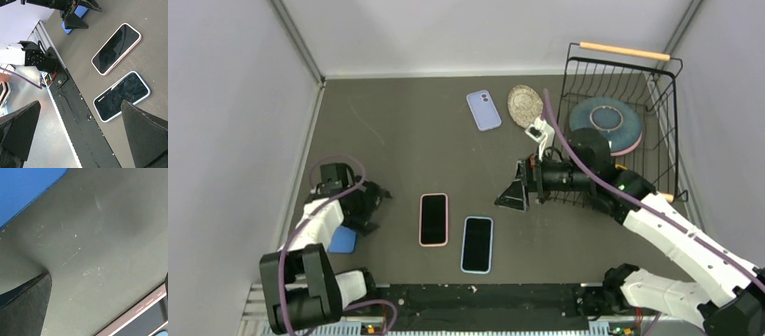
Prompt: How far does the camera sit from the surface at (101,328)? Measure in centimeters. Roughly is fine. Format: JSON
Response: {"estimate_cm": 24}

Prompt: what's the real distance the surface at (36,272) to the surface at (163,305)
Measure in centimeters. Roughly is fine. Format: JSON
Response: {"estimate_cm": 16}

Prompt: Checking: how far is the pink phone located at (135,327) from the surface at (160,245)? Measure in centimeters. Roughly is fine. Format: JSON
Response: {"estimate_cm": 12}

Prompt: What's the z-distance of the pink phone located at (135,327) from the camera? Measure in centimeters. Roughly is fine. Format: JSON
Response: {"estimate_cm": 24}

